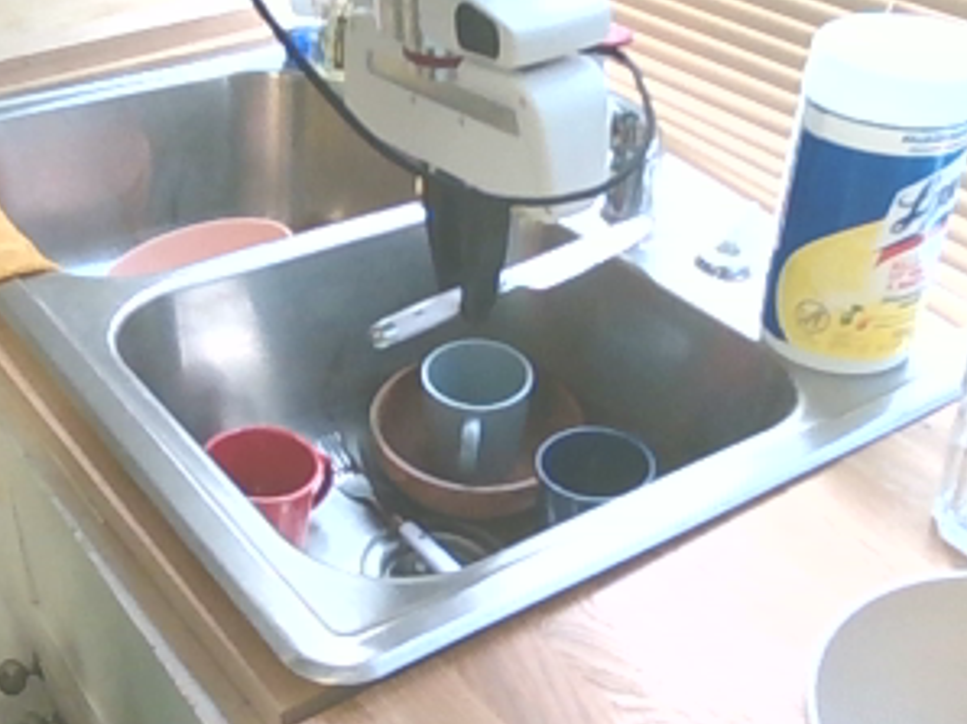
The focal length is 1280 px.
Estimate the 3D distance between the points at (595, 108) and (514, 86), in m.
0.04
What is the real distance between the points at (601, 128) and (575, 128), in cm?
1.7
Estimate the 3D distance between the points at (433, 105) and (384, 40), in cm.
5.2
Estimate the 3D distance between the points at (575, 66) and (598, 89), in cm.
1.6
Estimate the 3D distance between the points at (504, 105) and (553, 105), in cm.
4.1
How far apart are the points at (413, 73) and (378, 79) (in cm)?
3.6
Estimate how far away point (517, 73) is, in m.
0.61
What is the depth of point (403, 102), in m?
0.72
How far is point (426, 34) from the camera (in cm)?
63.4
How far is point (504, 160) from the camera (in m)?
0.65
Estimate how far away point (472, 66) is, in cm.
63.0
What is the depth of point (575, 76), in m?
0.61
